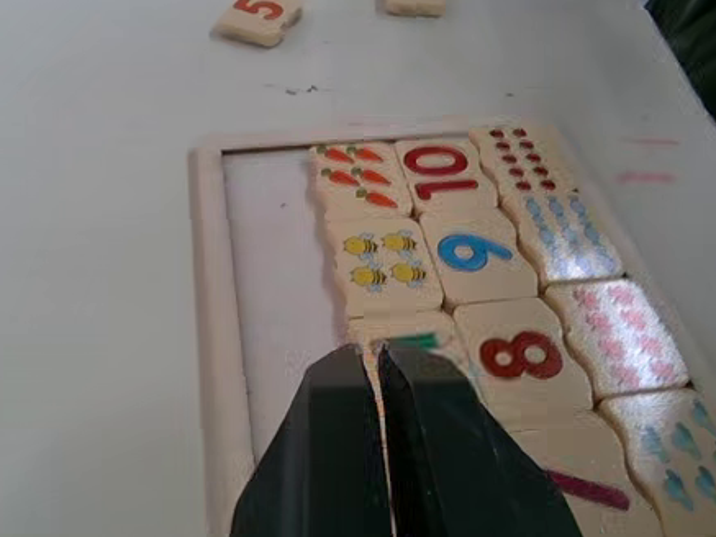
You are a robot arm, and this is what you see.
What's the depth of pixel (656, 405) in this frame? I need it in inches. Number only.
6.4

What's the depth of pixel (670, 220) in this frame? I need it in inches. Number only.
8.5

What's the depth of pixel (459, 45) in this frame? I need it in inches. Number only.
10.9

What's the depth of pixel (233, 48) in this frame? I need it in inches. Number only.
10.3

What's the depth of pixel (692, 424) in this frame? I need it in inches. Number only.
6.3

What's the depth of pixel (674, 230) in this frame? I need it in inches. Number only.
8.4

